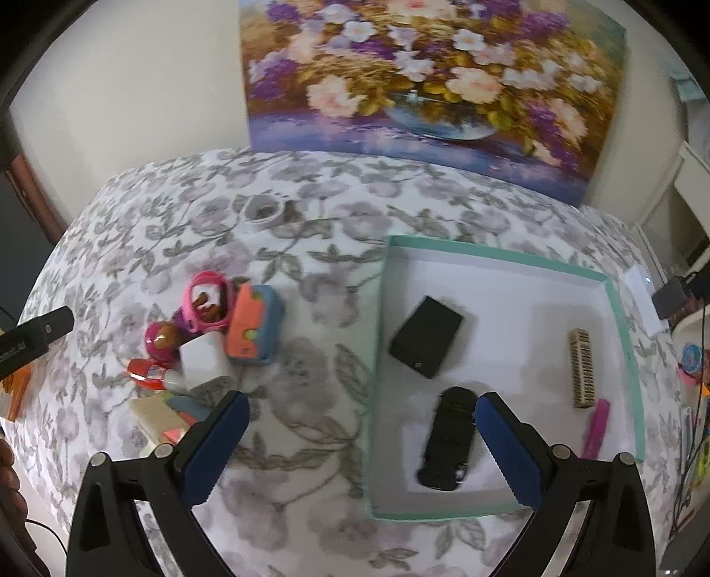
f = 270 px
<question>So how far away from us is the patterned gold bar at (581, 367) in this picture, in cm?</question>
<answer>19.4</answer>
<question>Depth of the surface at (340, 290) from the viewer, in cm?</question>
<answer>25.2</answer>
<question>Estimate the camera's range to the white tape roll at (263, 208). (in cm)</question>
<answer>30.8</answer>
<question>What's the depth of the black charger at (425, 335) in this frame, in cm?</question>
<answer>19.7</answer>
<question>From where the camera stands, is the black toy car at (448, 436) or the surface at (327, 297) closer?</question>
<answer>black toy car at (448, 436)</answer>
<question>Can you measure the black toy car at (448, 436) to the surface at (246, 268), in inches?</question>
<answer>9.5</answer>
